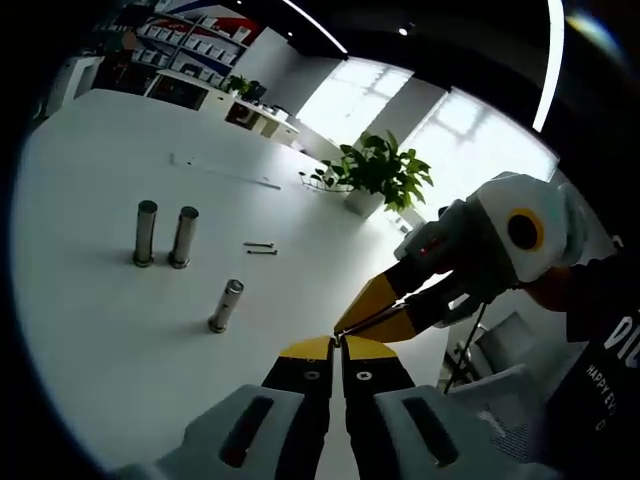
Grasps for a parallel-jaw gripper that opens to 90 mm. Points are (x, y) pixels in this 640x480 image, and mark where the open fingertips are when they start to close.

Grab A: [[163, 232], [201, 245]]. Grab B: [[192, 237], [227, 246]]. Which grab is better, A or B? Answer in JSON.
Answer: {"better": "A", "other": "finger_hits_object"}

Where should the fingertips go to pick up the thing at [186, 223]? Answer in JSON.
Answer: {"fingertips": [[164, 231], [201, 243]]}

